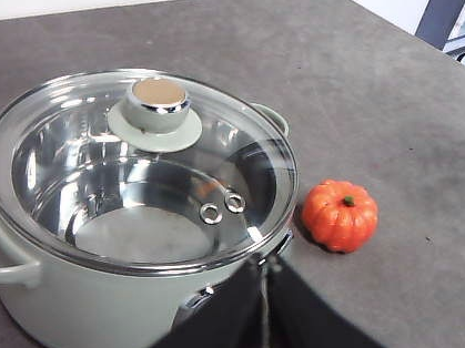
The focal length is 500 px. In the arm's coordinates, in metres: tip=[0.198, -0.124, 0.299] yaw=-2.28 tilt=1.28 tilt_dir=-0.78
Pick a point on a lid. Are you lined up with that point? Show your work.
Lid: pixel (141, 173)
Where the gripper would land if lowered straight down: below the image
Error right in the image ≈ -0.078 m
Error up in the image ≈ 0.302 m
Image right, in the arm's axes = (cos(yaw), sin(yaw)) = (cos(-2.28), sin(-2.28)) = (-0.651, -0.759)
Image up, in the arm's axes = (-sin(yaw), cos(yaw)) = (0.759, -0.651)
Move = error right × image right + error up × image up = -0.078 × (-0.651, -0.759) + 0.302 × (0.759, -0.651) = (0.280, -0.137) m
Goal = tip + move = (0.198, -0.124) + (0.280, -0.137) = (0.478, -0.261) m
Distance to move = √(0.280² + (-0.137)²) = 0.312 m
Lined up (within 0.02 m)? 0.312 ≥ 0.02, so no
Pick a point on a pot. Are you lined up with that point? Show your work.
Pot: pixel (101, 311)
Where the gripper would land if lowered straight down: below the image
Error right in the image ≈ -0.072 m
Error up in the image ≈ 0.120 m
Image right, in the arm's axes = (cos(yaw), sin(yaw)) = (cos(-2.28), sin(-2.28)) = (-0.651, -0.759)
Image up, in the arm's axes = (-sin(yaw), cos(yaw)) = (0.759, -0.651)
Move = error right × image right + error up × image up = -0.072 × (-0.651, -0.759) + 0.120 × (0.759, -0.651) = (0.138, -0.023) m
Goal = tip + move = (0.198, -0.124) + (0.138, -0.023) = (0.336, -0.147) m
Distance to move = √(0.138² + (-0.023)²) = 0.140 m
Lined up (within 0.02 m)? 0.140 ≥ 0.02, so no
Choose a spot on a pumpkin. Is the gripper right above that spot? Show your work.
Pumpkin: pixel (341, 215)
Where the gripper would land if lowered straight down: below the image
Error right in the image ≈ 0.131 m
Error up in the image ≈ 0.298 m
Image right, in the arm's axes = (cos(yaw), sin(yaw)) = (cos(-2.28), sin(-2.28)) = (-0.651, -0.759)
Image up, in the arm's axes = (-sin(yaw), cos(yaw)) = (0.759, -0.651)
Move = error right × image right + error up × image up = 0.131 × (-0.651, -0.759) + 0.298 × (0.759, -0.651) = (0.141, -0.293) m
Goal = tip + move = (0.198, -0.124) + (0.141, -0.293) = (0.339, -0.417) m
Distance to move = √(0.141² + (-0.293)²) = 0.325 m
Lined up (within 0.02 m)? 0.325 ≥ 0.02, so no
